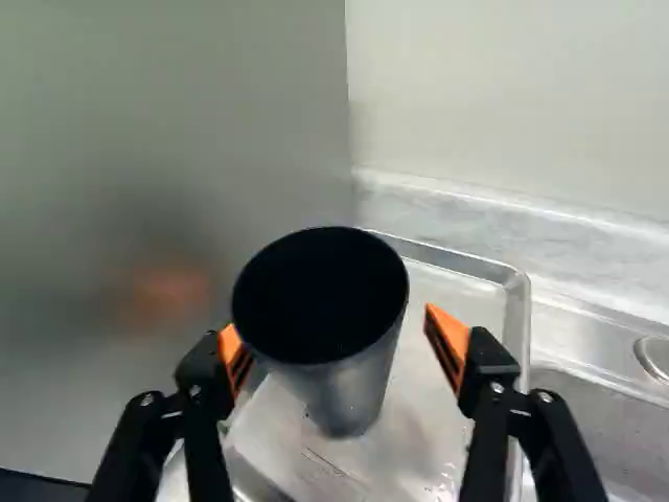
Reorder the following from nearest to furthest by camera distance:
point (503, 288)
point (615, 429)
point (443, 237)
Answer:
1. point (615, 429)
2. point (503, 288)
3. point (443, 237)

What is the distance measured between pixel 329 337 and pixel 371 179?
24.5 centimetres

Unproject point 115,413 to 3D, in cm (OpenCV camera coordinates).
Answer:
(-13.1, 8.7, 14.0)

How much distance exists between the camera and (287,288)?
0.167m

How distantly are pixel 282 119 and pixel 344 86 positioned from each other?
0.101m

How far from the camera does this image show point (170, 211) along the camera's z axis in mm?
137

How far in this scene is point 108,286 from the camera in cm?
12.0

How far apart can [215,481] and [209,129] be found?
159 mm

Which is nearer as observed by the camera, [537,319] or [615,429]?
[615,429]

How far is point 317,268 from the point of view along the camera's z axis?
170 mm

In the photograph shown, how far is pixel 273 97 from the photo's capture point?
0.572ft

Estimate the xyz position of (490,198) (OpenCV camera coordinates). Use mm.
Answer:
(181, -78, 309)

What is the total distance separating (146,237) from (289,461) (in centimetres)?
20.2

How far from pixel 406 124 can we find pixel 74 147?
1.039 feet

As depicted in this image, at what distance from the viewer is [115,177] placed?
0.364 ft

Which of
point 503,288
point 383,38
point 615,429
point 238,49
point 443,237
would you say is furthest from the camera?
point 443,237

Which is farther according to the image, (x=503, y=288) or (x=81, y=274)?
(x=503, y=288)

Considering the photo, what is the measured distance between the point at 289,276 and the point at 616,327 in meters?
0.364

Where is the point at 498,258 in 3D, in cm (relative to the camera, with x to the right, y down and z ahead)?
(20.9, -0.4, 33.9)

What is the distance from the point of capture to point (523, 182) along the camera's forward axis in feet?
0.977

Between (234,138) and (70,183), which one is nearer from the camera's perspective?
(70,183)

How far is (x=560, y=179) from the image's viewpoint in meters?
0.278

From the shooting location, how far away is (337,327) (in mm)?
209
